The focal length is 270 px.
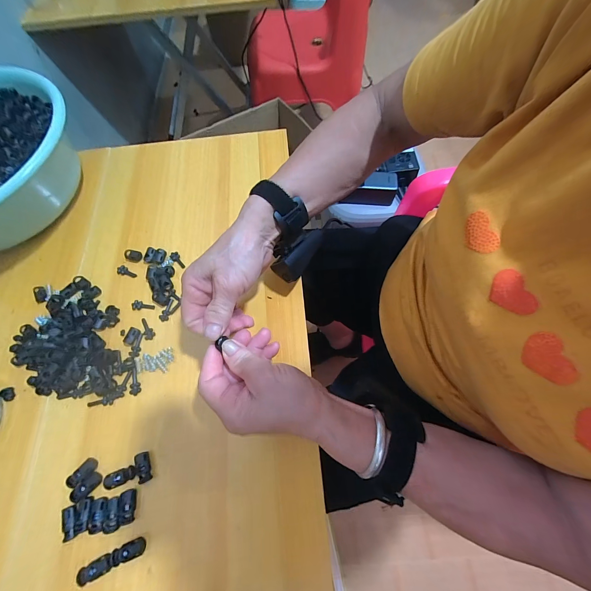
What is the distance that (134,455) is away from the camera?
280 millimetres

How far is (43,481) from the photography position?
28.0 cm

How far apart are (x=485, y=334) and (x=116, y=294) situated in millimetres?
400

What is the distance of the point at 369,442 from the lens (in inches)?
8.55

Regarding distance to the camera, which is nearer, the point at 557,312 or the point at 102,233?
the point at 557,312

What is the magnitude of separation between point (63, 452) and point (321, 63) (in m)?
1.13

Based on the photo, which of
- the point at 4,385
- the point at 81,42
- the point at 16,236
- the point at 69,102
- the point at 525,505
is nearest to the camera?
the point at 525,505

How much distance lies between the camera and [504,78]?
0.17 m

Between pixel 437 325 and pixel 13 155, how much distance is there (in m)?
0.62

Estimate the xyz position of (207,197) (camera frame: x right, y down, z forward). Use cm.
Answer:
(-13.6, -15.2, 42.3)

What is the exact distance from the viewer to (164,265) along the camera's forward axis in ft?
1.18

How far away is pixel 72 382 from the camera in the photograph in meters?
0.31

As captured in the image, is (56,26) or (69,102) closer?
(56,26)

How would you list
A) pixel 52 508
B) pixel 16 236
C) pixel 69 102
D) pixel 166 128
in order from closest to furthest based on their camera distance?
pixel 52 508
pixel 16 236
pixel 69 102
pixel 166 128

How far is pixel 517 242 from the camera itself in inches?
7.15

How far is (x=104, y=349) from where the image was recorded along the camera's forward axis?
0.32 metres

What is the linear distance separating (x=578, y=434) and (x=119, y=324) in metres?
0.42

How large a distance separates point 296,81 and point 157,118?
954 millimetres

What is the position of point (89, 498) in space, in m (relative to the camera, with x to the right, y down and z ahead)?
(-0.200, 0.197, 0.266)

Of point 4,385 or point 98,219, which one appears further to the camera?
point 98,219

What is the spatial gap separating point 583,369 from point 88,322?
0.45 meters

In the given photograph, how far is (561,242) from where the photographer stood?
0.538ft

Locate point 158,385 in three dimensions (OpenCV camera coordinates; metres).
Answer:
(-0.153, 0.100, 0.306)
